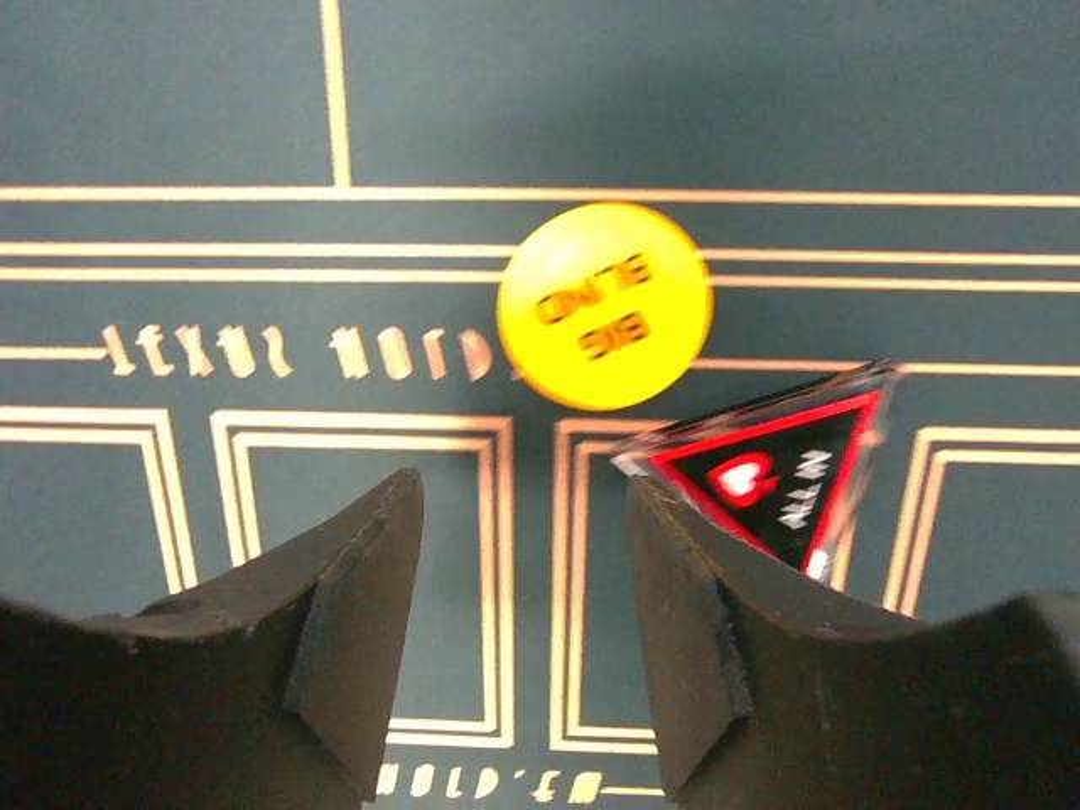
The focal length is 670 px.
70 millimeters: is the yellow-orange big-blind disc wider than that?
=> no
